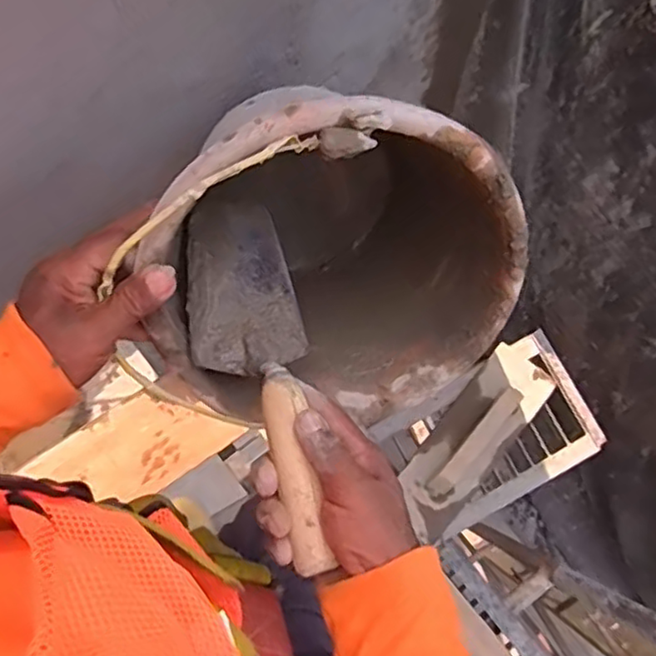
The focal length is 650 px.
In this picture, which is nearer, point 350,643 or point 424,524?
point 350,643

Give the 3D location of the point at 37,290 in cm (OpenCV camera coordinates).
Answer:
(-17.6, -2.3, 39.3)

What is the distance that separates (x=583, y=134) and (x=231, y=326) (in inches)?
39.63

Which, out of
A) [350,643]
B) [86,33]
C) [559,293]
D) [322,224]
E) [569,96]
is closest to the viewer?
[350,643]

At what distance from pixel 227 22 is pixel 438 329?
0.302 m

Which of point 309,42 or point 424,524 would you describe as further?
point 424,524

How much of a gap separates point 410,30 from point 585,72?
556 millimetres

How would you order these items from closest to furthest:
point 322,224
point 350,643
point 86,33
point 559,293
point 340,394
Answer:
point 350,643 → point 86,33 → point 340,394 → point 322,224 → point 559,293

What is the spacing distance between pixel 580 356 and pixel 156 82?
1688mm

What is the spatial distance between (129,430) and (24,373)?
0.960 m

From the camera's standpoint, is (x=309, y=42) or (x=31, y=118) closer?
(x=31, y=118)

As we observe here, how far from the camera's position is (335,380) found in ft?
1.877

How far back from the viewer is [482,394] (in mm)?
1266

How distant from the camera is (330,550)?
0.396 metres

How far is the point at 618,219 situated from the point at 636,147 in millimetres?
214

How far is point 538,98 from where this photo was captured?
1.277m

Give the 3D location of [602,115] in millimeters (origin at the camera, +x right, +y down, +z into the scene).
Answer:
(486, -377, 1152)

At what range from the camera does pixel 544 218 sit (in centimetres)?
155.8

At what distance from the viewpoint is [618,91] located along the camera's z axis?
1.089 meters

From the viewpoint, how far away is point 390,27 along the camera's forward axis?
2.257ft

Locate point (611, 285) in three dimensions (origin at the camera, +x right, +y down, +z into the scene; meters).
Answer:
(0.639, -0.097, 1.465)

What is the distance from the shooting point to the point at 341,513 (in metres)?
0.379

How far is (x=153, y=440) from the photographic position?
4.262 feet
